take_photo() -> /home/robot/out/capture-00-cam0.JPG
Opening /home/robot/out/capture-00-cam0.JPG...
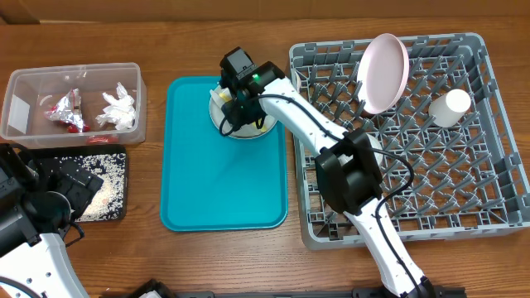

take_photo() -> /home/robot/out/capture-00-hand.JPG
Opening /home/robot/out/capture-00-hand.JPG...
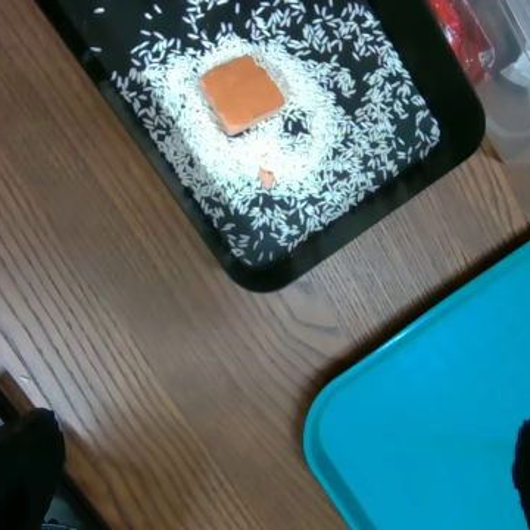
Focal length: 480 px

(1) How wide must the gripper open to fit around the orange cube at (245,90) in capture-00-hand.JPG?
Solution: 3.9 cm
